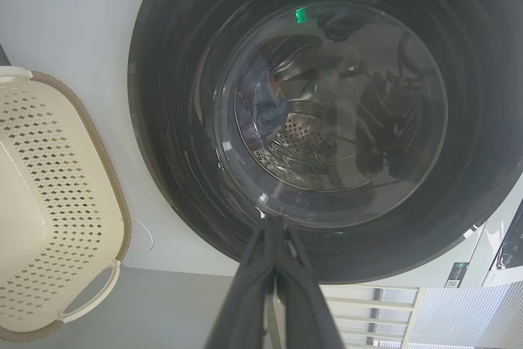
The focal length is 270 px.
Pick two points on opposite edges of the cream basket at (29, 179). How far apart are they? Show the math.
Actual size ≈ 30.0 cm
Endpoints: (29, 72), (29, 340)
Size in the image = 340 − 72 = 268 px
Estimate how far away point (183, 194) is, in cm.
36.8
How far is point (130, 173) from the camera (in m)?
0.427
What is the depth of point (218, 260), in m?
0.502
